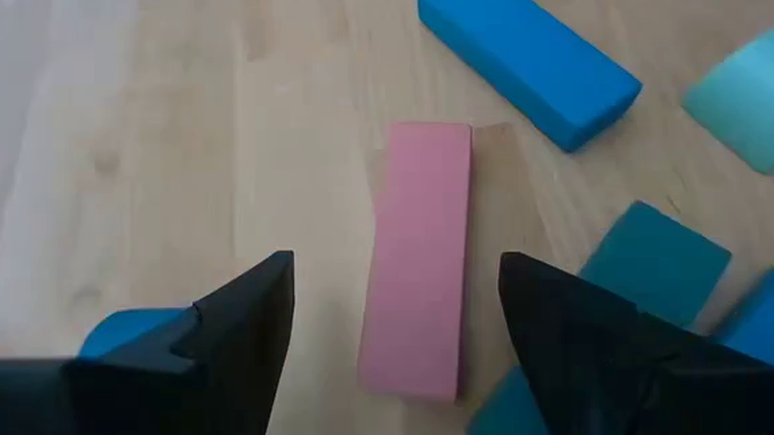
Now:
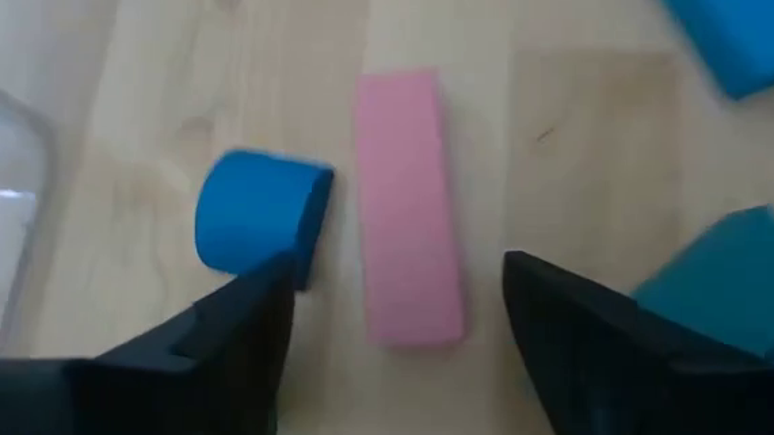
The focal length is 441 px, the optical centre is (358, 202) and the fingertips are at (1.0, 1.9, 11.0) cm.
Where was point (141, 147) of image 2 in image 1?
[32, 327]
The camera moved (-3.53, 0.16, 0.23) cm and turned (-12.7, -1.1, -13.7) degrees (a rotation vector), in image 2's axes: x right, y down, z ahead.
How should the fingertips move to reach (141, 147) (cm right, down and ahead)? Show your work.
In image 1: (32, 327)
Lens distortion: small
Corrected for the turn = (32, 327) rotated by (12.7, 1.1, 13.7) degrees = (42, 150)
Shift in x = 42 − 141 = -99 px
Pixels from centre = 42 − 358 = -316 px
Depth = (focal length × move right − pixels from centre × move ahead) / shift = (441 × (-3.53) − (-316) × 0.23) / (-99) = (-1556.73 − (-72.68)) / (-99) = -1484.05 / (-99) = 15.0 cm
Right of the camera = (x − centre x) × depth / focal length = (141 − 358) × 15.0 / 441 = -7.4 cm
Down from the camera = (y − centre y) × depth / focal length = (147 − 202) × 15.0 / 441 = -1.9 cm
Offset = (right, down, depth) − fingertips = (-7.4, -1.9, 15.0) − (1.0, 1.9, 11.0) = (-8.4, -3.8, 4.0) cm
Is that point where the fingertips would close? no
